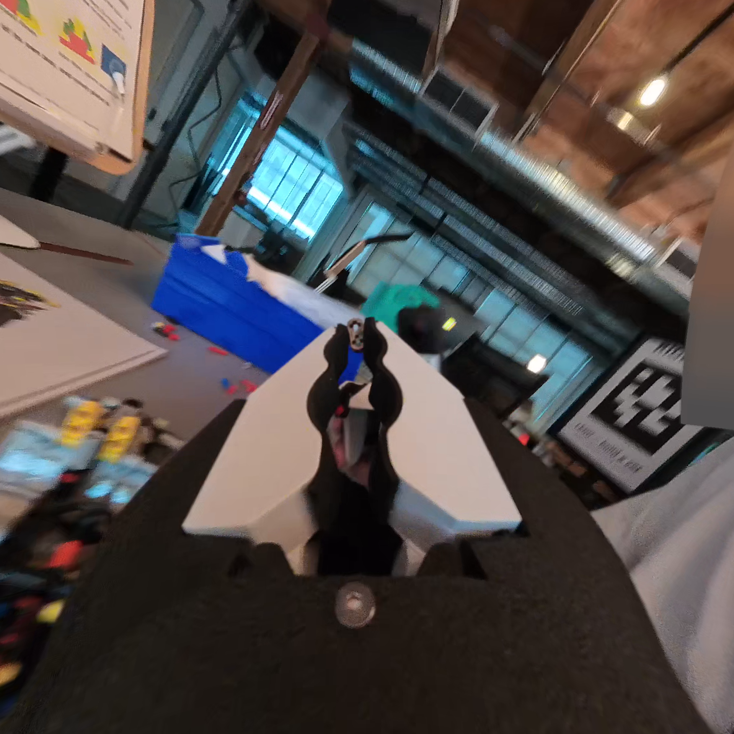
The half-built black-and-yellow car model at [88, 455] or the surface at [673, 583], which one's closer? the half-built black-and-yellow car model at [88, 455]
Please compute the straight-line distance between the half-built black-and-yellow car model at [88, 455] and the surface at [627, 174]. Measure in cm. 484.0 cm
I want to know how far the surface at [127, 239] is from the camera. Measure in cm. 62.1 cm
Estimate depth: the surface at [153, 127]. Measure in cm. 413.9 cm
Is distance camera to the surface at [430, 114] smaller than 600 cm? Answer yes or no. yes
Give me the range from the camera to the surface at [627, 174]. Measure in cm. 355.5 cm
